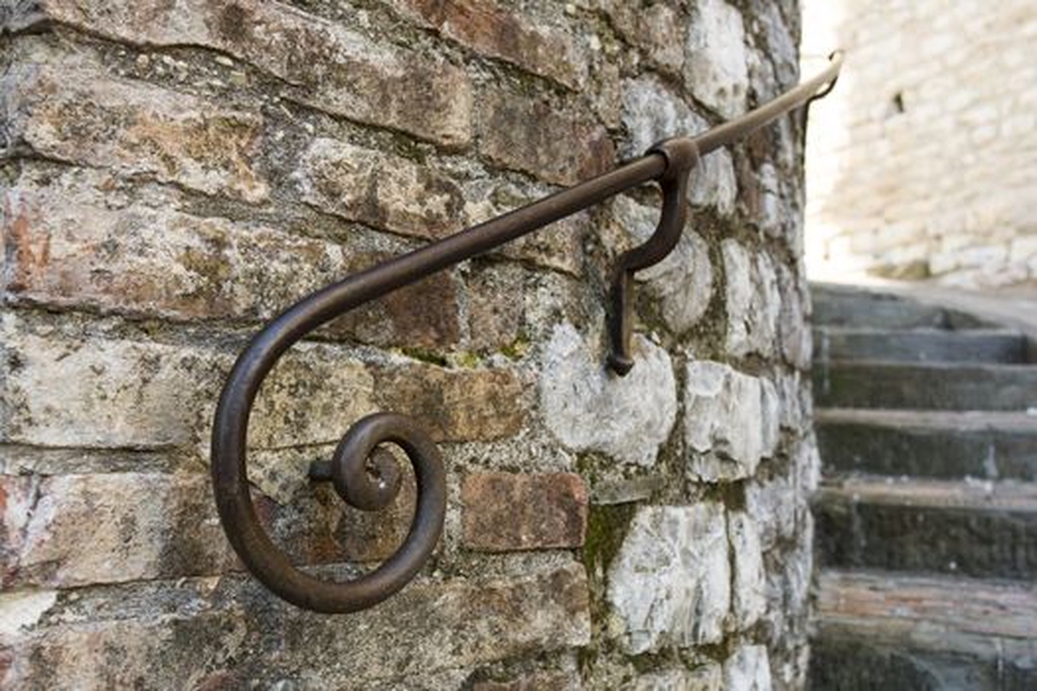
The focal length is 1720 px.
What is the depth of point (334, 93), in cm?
176.2
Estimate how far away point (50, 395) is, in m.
1.574
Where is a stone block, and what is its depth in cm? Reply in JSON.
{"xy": [672, 579], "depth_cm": 215.7}
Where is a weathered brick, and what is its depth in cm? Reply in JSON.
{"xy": [378, 190], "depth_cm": 179.7}
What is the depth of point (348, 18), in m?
1.785
